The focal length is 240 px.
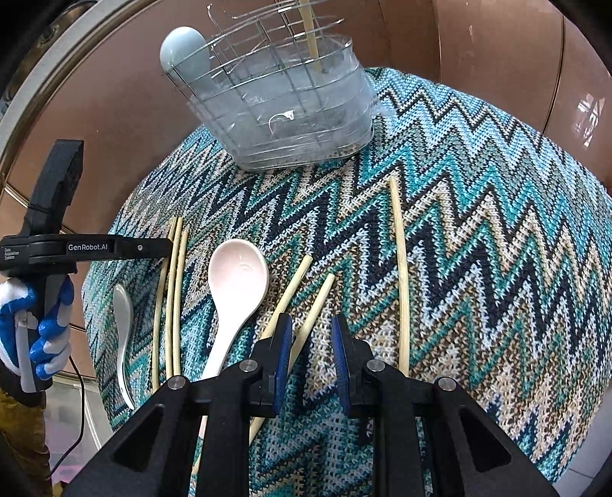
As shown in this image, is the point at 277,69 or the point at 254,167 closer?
the point at 277,69

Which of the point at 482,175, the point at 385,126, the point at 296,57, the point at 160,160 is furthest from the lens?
the point at 160,160

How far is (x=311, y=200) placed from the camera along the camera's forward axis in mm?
178

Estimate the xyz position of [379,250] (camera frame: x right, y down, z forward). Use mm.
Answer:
(43, -6, 145)

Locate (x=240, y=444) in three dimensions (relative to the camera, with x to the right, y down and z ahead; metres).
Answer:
(-0.018, 0.048, 0.046)

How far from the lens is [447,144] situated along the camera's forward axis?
163 millimetres

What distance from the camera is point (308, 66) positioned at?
108mm

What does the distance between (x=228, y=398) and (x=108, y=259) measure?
0.150m

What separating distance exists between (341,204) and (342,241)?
0.102 feet

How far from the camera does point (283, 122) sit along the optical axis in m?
0.151

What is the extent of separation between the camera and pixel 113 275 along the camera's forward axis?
0.236 metres

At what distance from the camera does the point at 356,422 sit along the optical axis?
106 mm

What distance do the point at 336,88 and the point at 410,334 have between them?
0.528ft

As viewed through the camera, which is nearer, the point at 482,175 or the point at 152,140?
the point at 482,175

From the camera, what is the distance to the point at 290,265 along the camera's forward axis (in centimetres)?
16.0

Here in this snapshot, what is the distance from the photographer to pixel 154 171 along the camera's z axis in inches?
12.04

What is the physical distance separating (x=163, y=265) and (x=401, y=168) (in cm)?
23.4
